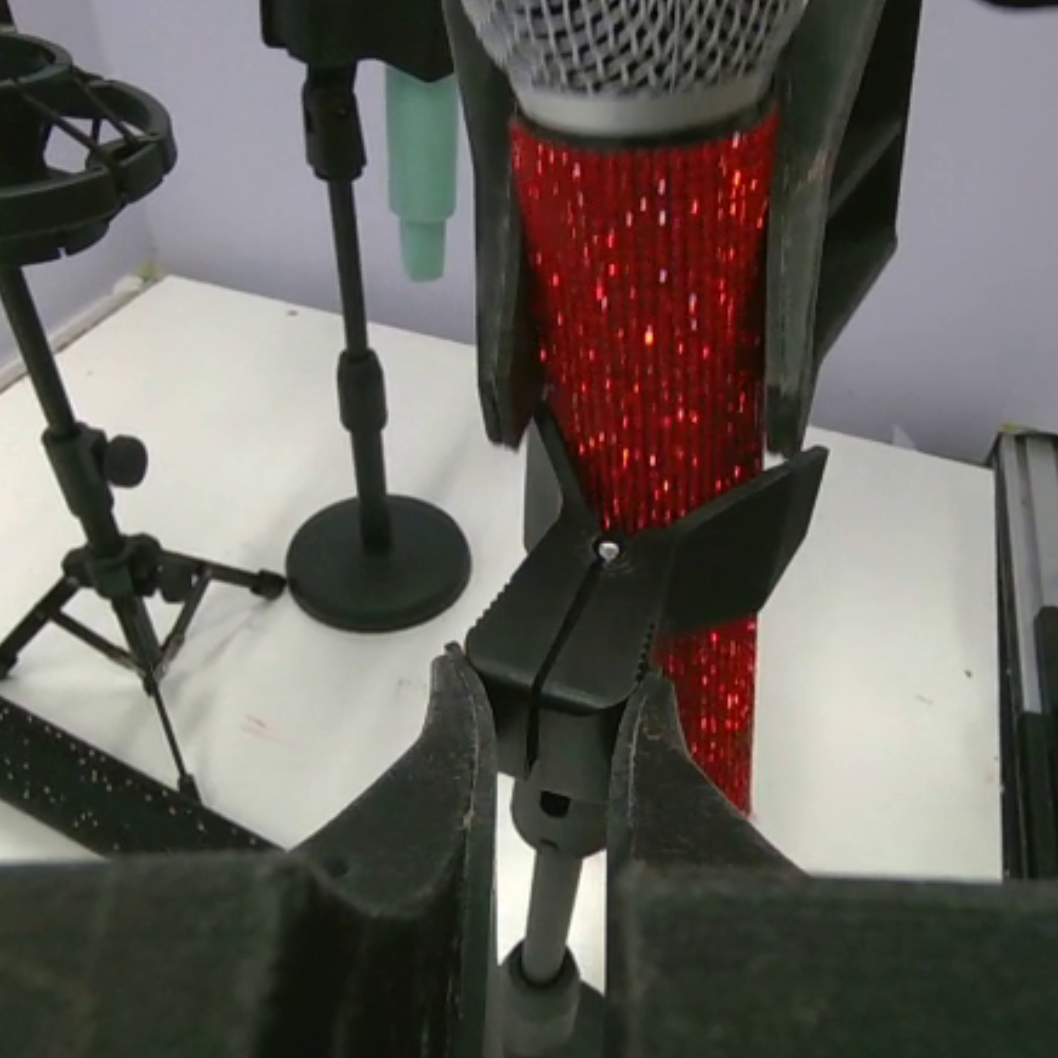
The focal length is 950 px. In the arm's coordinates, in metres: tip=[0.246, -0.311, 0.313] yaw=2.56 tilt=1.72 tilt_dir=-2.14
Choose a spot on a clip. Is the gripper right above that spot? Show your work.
Clip: pixel (636, 593)
Where the gripper would land: (574, 699)
Gap right in the image ≈ 0.009 m
Gap up in the image ≈ 0.012 m
Image right, in the arm's axes = (cos(yaw), sin(yaw)) = (cos(2.56), sin(2.56)) = (-0.836, 0.549)
Image up, in the arm's axes = (-sin(yaw), cos(yaw)) = (-0.549, -0.836)
Move = gap right × image right + gap up × image up = 0.009 × (-0.836, 0.549) + 0.012 × (-0.549, -0.836) = (-0.014, -0.005) m
Goal = tip + move = (0.246, -0.311) + (-0.014, -0.005) = (0.232, -0.316) m
Length of the move = √((-0.014)² + (-0.005)²) = 0.015 m
Lined up (within 0.02 m)? 0.015 < 0.02, so yes
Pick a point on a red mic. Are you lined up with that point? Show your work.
Red mic: pixel (646, 350)
Where the gripper would land: (574, 699)
Gap right in the image ≈ 0.007 m
Gap up in the image ≈ 0.032 m
Image right, in the arm's axes = (cos(yaw), sin(yaw)) = (cos(2.56), sin(2.56)) = (-0.836, 0.549)
Image up, in the arm's axes = (-sin(yaw), cos(yaw)) = (-0.549, -0.836)
Move = gap right × image right + gap up × image up = 0.007 × (-0.836, 0.549) + 0.032 × (-0.549, -0.836) = (-0.023, -0.023) m
Goal = tip + move = (0.246, -0.311) + (-0.023, -0.023) = (0.223, -0.334) m
Length of the move = √((-0.023)² + (-0.023)²) = 0.033 m
Lined up (within 0.02 m)? 0.033 ≥ 0.02, so no
